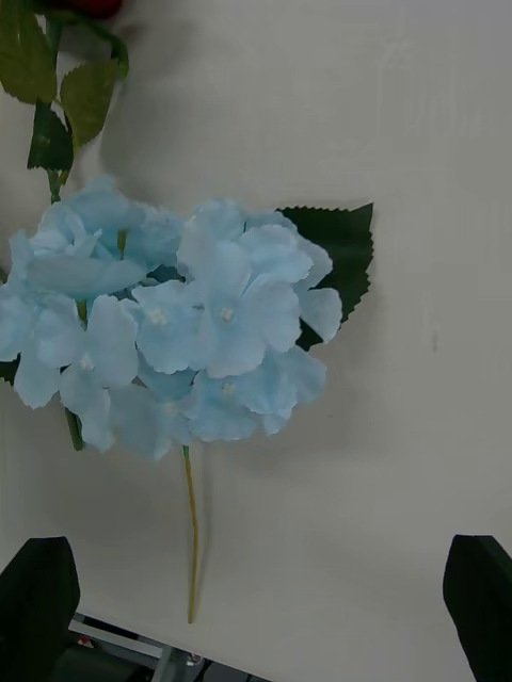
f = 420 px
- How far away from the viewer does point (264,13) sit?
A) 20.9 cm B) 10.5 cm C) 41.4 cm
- A
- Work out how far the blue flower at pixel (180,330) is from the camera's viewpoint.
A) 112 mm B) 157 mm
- B
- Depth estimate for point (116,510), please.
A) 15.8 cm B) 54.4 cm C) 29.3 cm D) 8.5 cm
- C
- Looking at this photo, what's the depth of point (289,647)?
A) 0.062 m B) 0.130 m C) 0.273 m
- C
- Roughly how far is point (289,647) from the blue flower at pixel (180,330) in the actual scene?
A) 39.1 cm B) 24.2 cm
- B
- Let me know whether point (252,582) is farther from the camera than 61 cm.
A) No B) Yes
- A
